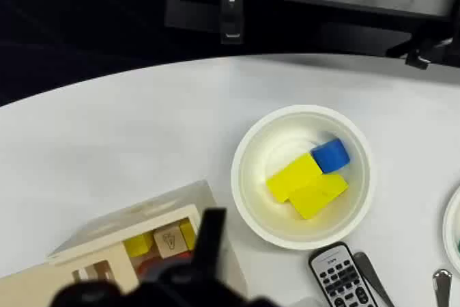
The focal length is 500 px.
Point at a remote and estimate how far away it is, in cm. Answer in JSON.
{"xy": [348, 289], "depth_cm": 57.9}
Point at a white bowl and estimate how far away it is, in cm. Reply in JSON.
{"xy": [269, 153], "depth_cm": 58.0}
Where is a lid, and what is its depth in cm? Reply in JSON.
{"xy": [30, 292], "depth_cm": 44.8}
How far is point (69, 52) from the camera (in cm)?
124.6
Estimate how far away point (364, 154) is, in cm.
52.8
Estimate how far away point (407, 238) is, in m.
0.605
